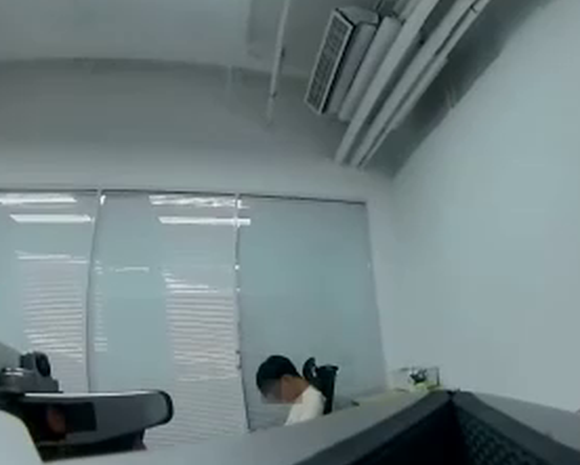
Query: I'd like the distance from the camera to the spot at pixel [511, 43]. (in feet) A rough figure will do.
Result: 4 feet
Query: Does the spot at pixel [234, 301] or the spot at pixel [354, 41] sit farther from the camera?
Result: The spot at pixel [234, 301]
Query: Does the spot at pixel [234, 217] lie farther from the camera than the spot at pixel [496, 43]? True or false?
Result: True
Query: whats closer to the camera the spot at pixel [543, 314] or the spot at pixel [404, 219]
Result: The spot at pixel [543, 314]
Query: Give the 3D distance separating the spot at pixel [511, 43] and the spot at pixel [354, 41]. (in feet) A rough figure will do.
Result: 3 feet
